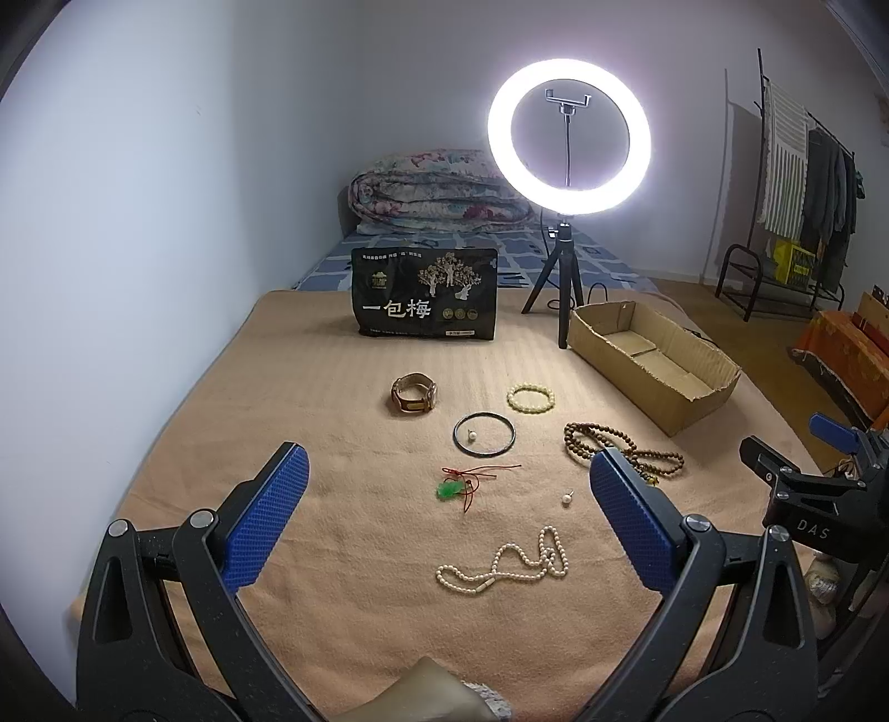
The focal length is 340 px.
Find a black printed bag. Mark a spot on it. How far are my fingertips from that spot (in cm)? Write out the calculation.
Where the fingertips would meet: pixel (445, 439), depth ≈ 13.1 cm
Black printed bag: pixel (405, 291), depth ≈ 54.5 cm
Ahead = object depth - fingertip depth = 54.5 - 13.1 = 41.4 cm
Right of the fingertips ≈ -6.4 cm
Down from the fingertips ≈ -12.9 cm
Distance = √(ahead² + right² + down²) = √(41.4² + (-6.4)² + (-12.9)²) = 43.8 cm
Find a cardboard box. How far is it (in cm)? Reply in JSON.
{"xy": [677, 377], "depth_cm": 45.6}
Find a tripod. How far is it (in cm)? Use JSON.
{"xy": [563, 251], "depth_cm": 53.3}
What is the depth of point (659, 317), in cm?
51.9
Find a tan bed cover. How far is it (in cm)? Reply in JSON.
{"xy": [347, 600], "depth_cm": 21.9}
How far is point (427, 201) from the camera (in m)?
1.198
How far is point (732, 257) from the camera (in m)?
1.556
